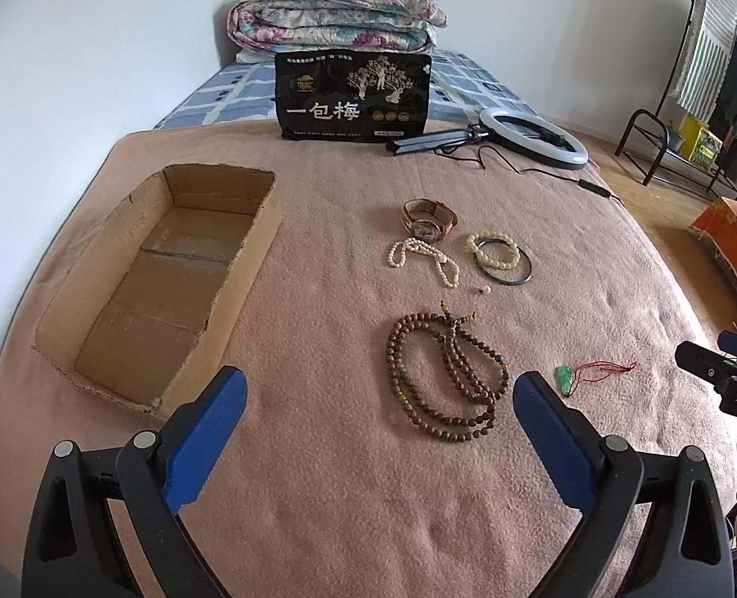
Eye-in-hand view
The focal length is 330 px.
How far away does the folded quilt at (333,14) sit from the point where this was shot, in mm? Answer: The folded quilt at (333,14) sits about 782 mm away.
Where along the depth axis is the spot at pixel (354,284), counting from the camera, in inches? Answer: Somewhere near 12 in.
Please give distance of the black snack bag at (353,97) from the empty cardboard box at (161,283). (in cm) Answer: 38 cm or so.
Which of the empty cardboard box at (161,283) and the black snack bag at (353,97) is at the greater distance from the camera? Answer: The black snack bag is more distant.
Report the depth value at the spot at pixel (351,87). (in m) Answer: I'd estimate 0.42 m.
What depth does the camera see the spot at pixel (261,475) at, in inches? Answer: 8 in or so.
